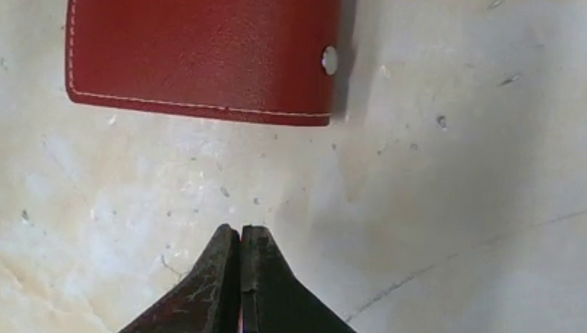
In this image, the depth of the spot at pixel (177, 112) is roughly 156 mm.
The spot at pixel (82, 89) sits 167 mm from the camera.
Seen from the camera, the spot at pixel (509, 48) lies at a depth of 143 mm.
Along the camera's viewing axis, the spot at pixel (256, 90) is 148 mm out.
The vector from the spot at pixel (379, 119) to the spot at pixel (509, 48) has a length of 34 mm.
